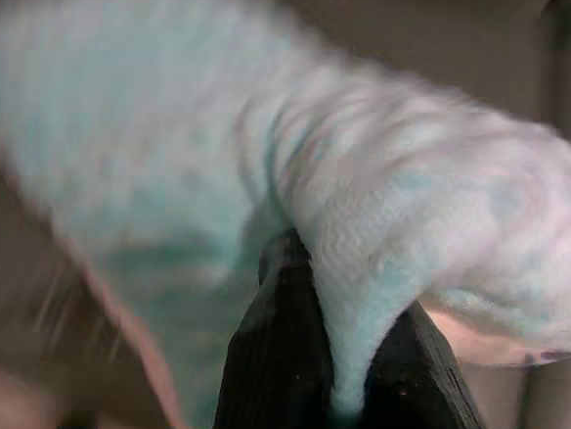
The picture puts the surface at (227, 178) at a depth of eleven centimetres.
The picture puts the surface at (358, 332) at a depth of six centimetres.
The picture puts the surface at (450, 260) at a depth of six centimetres.
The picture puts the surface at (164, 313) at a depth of eleven centimetres.
